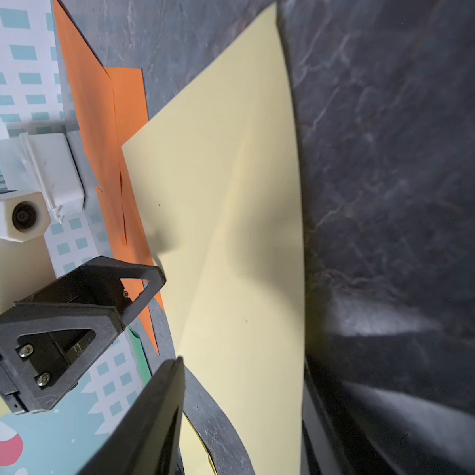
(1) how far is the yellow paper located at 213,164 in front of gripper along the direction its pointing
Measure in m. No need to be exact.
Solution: About 0.05m
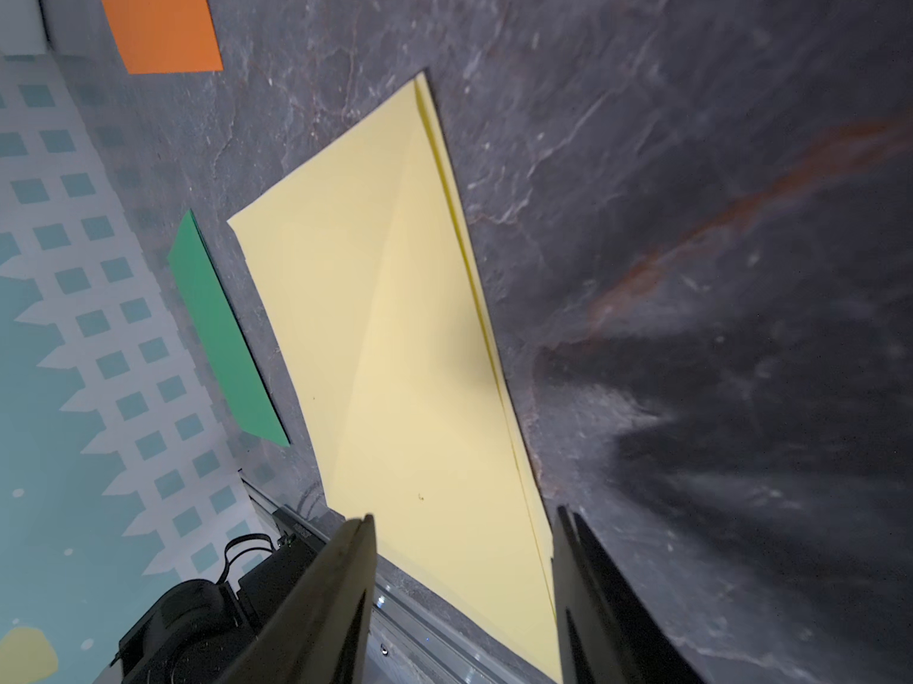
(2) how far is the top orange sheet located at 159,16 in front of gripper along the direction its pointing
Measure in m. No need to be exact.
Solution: About 0.19m
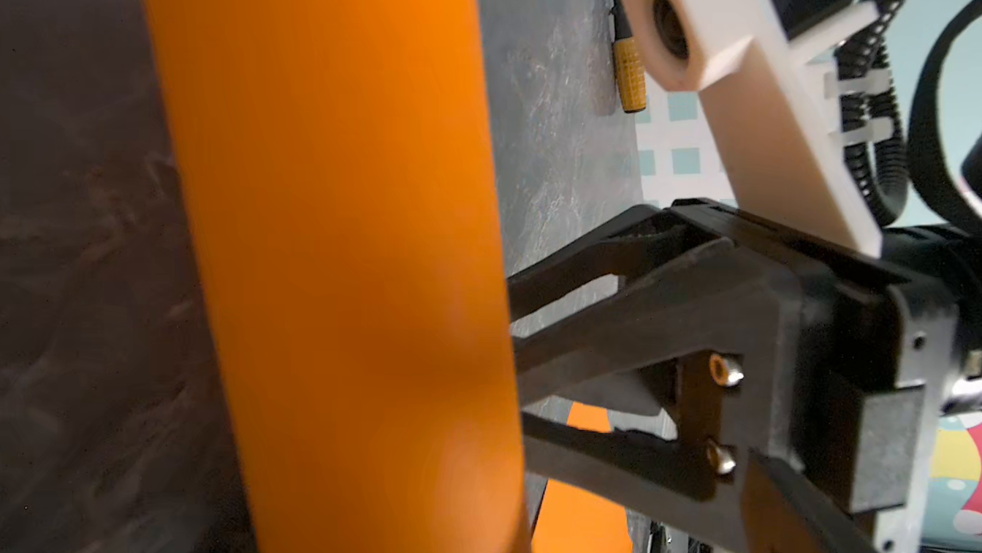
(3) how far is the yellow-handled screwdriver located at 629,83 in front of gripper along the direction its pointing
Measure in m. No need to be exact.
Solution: About 0.33m
